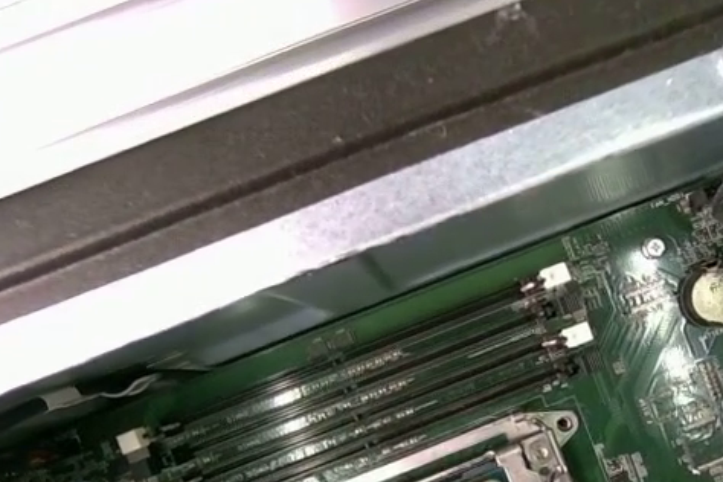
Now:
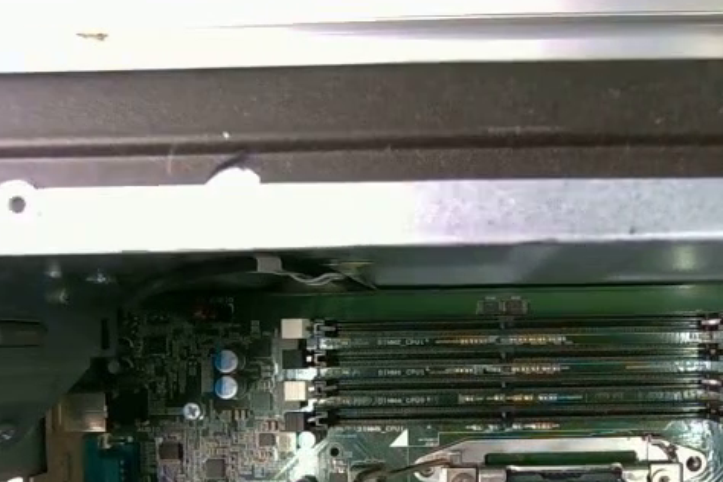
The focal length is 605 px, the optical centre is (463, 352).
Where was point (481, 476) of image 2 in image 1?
out of view
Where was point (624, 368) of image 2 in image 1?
[466, 359]
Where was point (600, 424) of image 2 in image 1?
[462, 420]
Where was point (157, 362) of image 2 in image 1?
out of view
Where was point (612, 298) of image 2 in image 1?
[430, 298]
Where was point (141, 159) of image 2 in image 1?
out of view
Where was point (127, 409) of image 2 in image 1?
out of view
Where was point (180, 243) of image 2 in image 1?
out of view
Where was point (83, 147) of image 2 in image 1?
out of view
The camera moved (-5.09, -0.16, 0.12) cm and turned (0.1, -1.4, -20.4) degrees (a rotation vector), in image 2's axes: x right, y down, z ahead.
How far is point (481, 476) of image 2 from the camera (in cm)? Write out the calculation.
In image 1: out of view, so can't triangulate
Depth ≈ 20.5 cm
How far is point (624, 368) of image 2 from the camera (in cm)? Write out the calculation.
In image 1: (466, 359)
Lens distortion: small
Without the rotation = (466, 359) rotated by (-0.1, 1.4, 20.4) degrees = (478, 363)
Shift in x = 478 − 624 = -146 px
Pixels from centre = 478 − 463 = 15 px
Depth = (focal length × move right − pixels from centre × move ahead) / shift = (605 × (-5.09) − 15 × 0.12) / (-146) = (-3079.45 − 1.8) / (-146) = -3081.25 / (-146) = 21.1 cm
